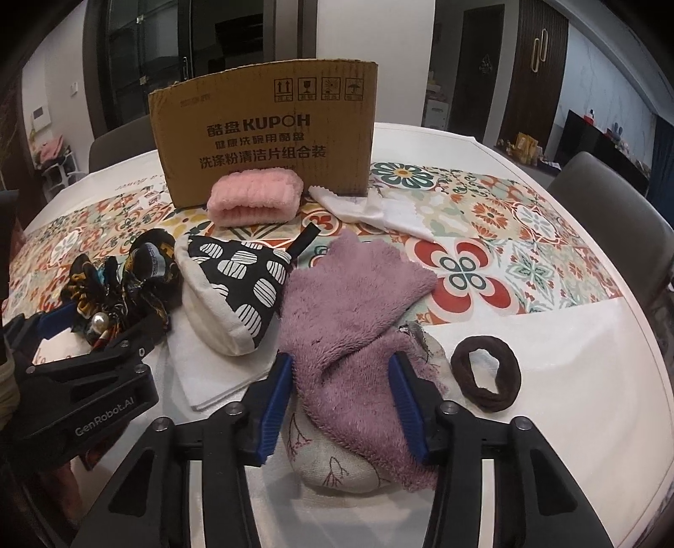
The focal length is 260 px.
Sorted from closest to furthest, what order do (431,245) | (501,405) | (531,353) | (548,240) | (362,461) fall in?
1. (362,461)
2. (501,405)
3. (531,353)
4. (431,245)
5. (548,240)

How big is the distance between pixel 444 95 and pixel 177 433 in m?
4.00

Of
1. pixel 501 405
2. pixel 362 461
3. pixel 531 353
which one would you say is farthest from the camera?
pixel 531 353

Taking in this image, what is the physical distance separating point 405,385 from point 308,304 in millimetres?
80

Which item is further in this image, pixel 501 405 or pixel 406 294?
pixel 406 294

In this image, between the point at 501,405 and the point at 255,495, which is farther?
the point at 501,405

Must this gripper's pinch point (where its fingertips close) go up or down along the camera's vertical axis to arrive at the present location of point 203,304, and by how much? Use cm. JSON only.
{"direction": "up", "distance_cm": 2.9}

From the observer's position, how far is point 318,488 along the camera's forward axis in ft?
0.33

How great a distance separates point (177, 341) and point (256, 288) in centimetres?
7.2

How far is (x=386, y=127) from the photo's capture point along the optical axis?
54.0 cm

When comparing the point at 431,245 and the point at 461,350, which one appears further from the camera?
the point at 431,245

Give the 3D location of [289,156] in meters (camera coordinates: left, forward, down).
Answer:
(0.052, 0.233, -0.135)

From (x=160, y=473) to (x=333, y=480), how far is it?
0.07m

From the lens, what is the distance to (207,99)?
0.562 ft

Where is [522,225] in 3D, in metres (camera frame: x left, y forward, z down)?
(-0.235, 0.271, -0.085)

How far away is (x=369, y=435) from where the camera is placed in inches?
3.57

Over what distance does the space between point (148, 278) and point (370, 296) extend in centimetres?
15.2

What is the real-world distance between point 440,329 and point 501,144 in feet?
8.65

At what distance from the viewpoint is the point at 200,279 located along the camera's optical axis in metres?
0.12

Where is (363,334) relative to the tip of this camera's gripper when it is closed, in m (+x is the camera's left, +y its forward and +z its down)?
(-0.010, 0.002, -0.014)

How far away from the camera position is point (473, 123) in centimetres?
222.8

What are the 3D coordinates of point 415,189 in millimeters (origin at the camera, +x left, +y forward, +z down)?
(-94, 302, -127)

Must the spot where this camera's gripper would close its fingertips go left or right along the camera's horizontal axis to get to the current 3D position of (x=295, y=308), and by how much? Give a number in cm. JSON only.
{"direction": "left", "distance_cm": 2.8}

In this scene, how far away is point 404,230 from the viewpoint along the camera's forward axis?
234 mm

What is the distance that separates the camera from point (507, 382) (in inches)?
4.96

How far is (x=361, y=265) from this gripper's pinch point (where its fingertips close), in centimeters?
8.0

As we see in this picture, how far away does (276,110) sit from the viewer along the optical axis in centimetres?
19.4
